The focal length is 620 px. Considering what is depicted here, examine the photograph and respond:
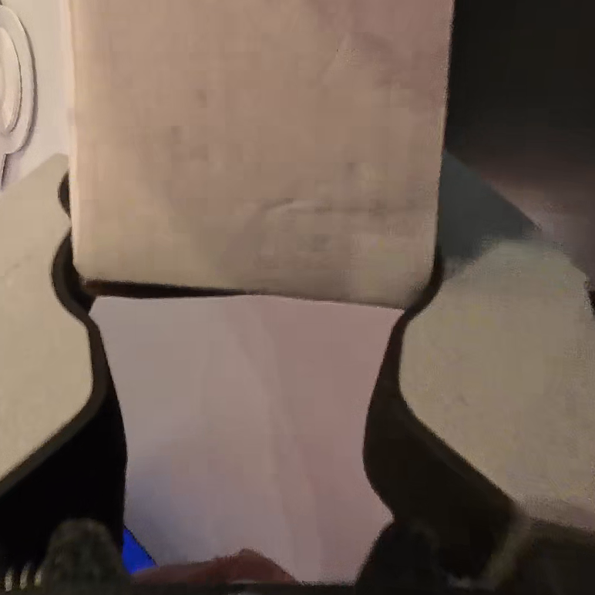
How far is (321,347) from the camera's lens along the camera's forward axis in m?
0.20

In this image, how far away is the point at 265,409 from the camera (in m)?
0.23

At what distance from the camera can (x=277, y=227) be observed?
0.09 metres

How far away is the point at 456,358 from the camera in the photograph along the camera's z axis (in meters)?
0.08

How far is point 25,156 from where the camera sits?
0.34 meters

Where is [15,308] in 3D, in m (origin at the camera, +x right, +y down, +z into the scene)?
(-0.039, 0.001, 0.083)

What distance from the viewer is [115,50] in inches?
3.03

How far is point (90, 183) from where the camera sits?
84 millimetres

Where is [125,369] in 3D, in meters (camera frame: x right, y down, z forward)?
(-0.086, 0.032, 0.306)

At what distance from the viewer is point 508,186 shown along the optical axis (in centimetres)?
14.7

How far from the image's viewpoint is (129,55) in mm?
77
